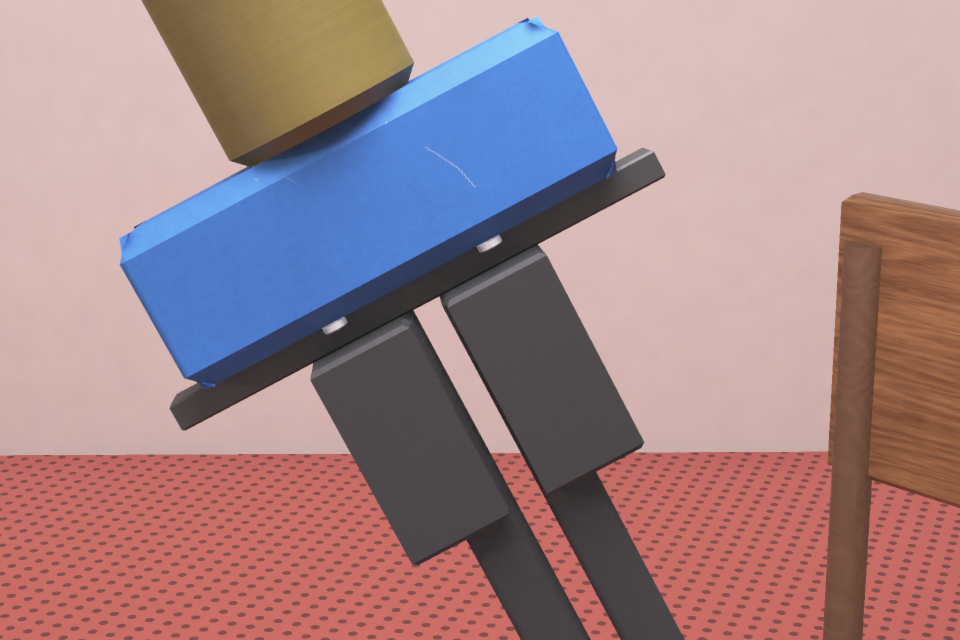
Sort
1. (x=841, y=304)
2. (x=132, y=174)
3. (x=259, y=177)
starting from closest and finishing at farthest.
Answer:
(x=259, y=177) < (x=841, y=304) < (x=132, y=174)

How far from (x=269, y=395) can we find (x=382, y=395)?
2696 mm

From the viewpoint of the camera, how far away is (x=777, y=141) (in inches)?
113.24

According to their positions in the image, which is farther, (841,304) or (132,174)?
(132,174)

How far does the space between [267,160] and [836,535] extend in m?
0.98

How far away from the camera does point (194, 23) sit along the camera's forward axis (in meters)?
0.33

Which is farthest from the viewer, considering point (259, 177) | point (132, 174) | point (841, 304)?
point (132, 174)

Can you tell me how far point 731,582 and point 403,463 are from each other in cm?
227.4

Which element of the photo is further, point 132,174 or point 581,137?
point 132,174

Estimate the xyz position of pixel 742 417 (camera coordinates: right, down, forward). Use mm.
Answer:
(443, 164, 3020)

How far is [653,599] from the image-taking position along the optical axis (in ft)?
1.18

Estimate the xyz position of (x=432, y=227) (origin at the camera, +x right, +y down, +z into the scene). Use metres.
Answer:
(-0.009, -0.018, 0.343)

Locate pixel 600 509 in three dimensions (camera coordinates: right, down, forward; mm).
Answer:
(24, 38, 357)

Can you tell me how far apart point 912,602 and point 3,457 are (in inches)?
60.02

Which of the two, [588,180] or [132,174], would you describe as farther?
[132,174]

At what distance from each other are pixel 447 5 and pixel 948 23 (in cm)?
78.8

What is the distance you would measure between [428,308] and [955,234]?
6.103 ft

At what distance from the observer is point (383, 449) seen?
0.35m

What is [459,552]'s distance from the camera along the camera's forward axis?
266.8 centimetres

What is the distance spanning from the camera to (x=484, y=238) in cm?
34.7

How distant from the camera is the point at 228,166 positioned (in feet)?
9.51

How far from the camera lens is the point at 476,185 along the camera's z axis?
1.123 feet

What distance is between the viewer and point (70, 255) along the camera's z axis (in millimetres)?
2947
